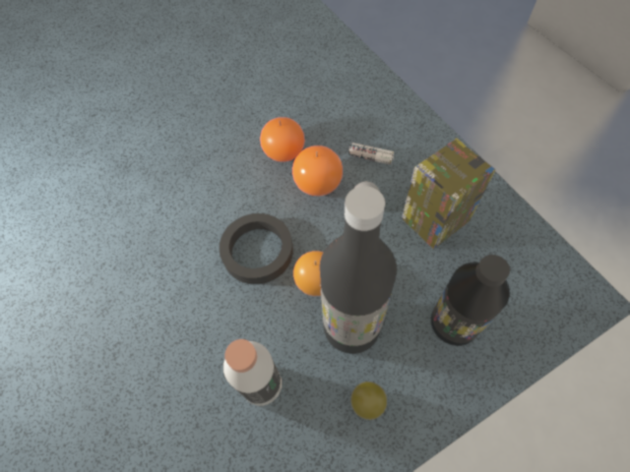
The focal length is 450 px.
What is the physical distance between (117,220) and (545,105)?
1.493m

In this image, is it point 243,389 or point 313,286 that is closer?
point 243,389

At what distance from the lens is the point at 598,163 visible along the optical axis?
1.461 metres

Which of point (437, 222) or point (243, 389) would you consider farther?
point (437, 222)

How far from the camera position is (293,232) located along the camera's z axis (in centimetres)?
67.9

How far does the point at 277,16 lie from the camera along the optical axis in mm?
929

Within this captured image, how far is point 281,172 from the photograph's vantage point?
2.411ft

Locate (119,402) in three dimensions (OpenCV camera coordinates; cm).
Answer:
(-24.6, 21.0, 56.9)

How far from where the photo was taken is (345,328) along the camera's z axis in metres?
0.501

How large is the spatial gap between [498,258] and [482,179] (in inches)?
5.49

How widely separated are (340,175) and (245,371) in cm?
33.7

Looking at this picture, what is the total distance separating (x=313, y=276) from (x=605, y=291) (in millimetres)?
400

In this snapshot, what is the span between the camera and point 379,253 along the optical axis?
0.399 meters

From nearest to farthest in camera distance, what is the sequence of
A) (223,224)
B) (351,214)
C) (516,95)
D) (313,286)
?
(351,214) < (313,286) < (223,224) < (516,95)

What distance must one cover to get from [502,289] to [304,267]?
0.241 m

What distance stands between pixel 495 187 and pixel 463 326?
0.279 metres

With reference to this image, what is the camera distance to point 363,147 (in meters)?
0.727

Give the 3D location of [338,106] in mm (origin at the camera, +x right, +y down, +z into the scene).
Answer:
(41, -229, 801)

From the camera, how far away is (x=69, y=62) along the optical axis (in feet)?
2.903

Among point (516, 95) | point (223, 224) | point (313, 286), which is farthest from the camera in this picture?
point (516, 95)

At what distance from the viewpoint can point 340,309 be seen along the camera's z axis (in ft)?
1.487

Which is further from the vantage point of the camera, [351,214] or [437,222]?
[437,222]

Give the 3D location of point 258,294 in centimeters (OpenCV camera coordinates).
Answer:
(-7.9, 8.2, 63.3)
